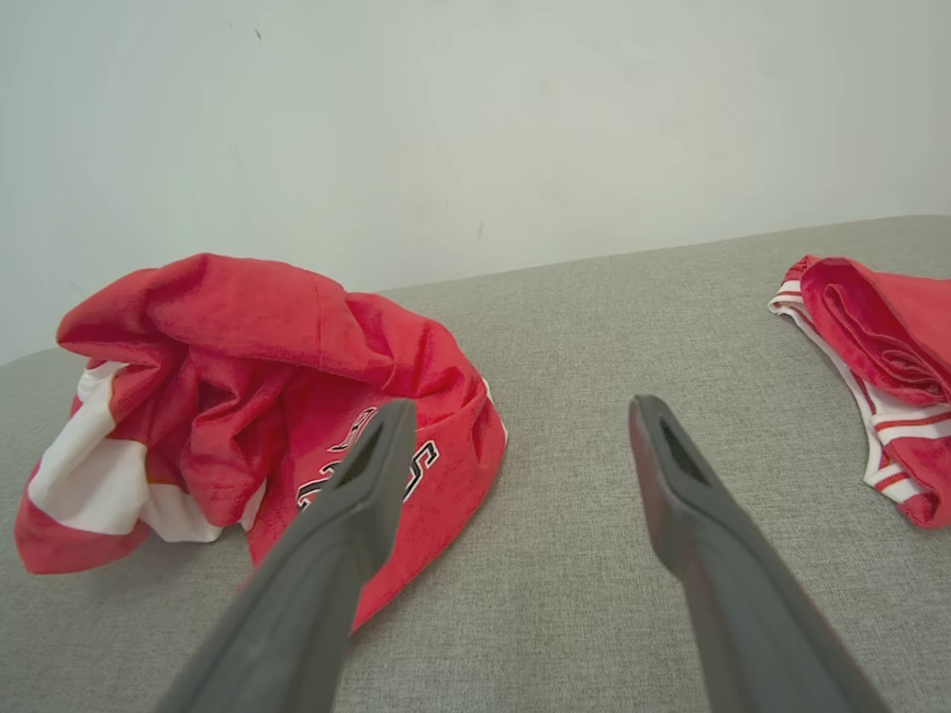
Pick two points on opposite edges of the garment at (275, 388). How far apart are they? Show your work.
Actual size ≈ 13.0 cm
Edges: (249, 548), (296, 268)
Size in pixels = √((296 - 249)² + (548 - 268)²) = 284 px
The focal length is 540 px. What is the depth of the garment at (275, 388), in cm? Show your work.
Depth = focal length × actual size / size in pixels = 540 × 13.0 / 284 = 24.7 cm
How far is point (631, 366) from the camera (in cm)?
30.4
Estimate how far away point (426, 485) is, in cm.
22.0
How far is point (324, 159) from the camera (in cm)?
60.9
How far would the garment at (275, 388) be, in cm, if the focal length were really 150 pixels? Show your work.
Depth = focal length × actual size / size in pixels = 150 × 13.0 / 284 = 6.9 cm
